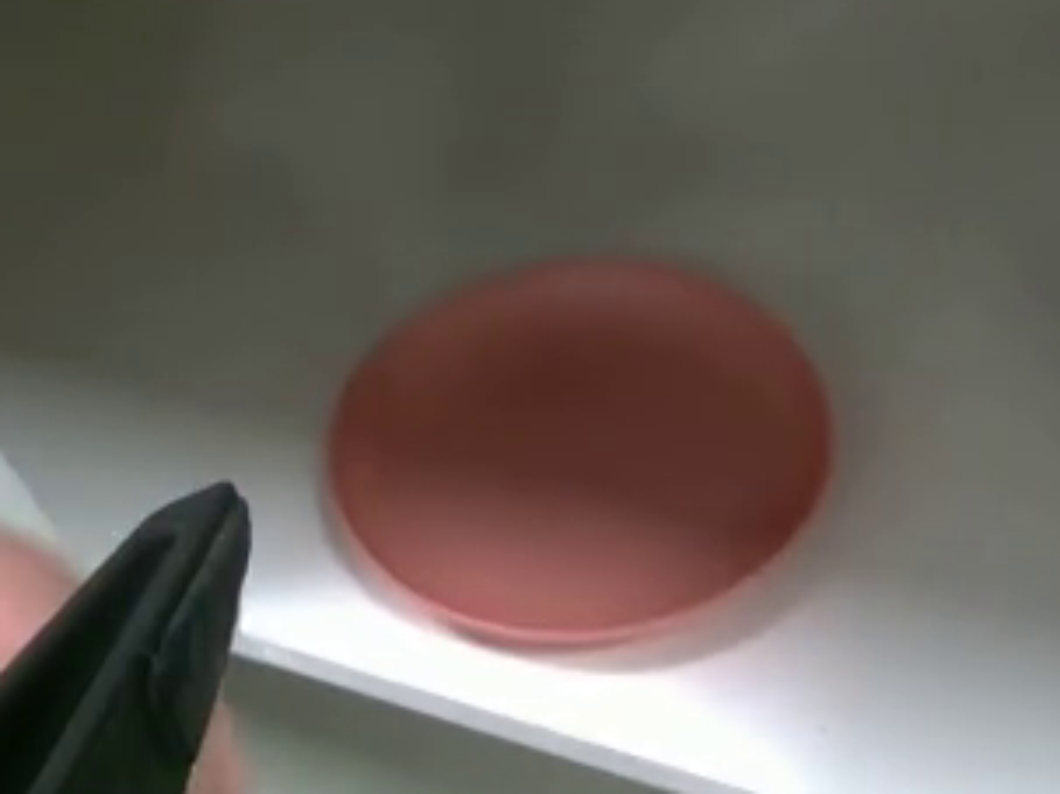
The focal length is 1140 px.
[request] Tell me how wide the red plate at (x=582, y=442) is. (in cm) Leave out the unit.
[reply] 15.6
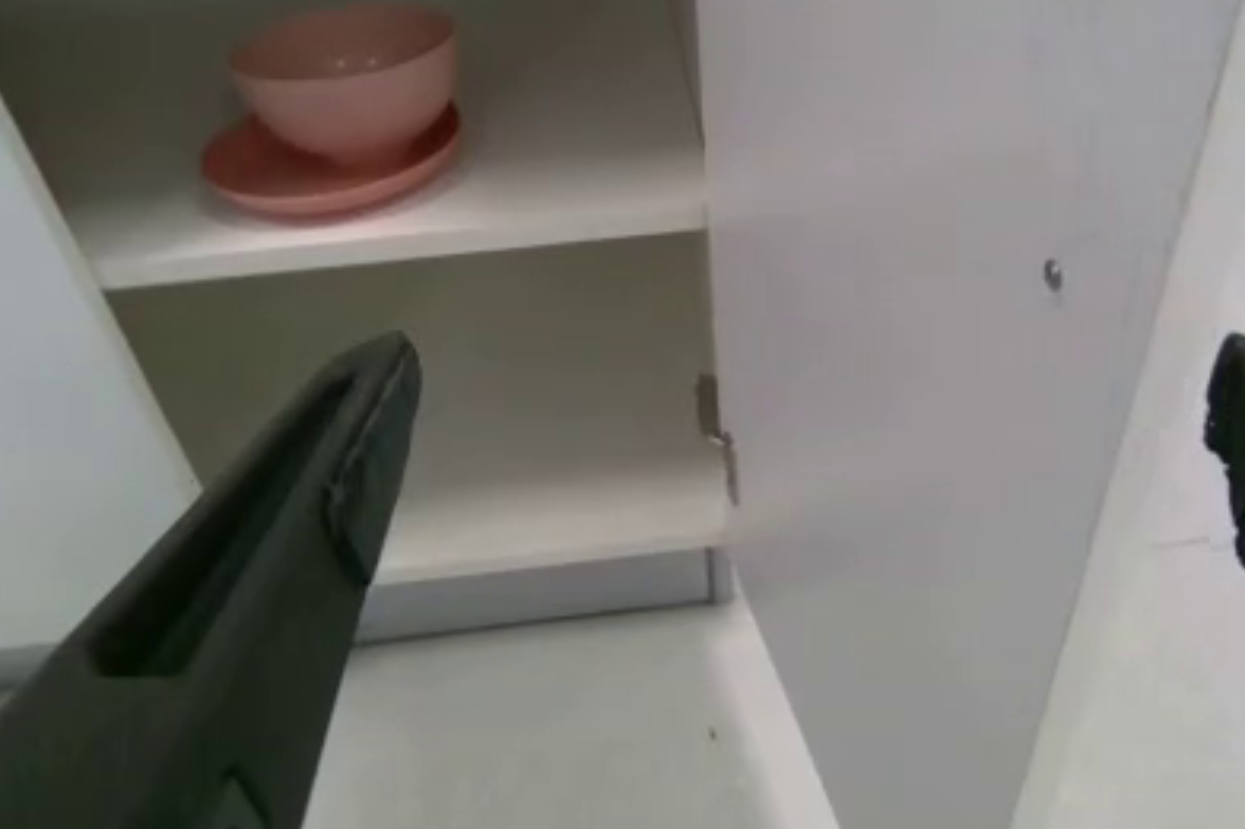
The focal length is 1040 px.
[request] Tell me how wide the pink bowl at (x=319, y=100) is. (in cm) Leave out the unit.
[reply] 12.7
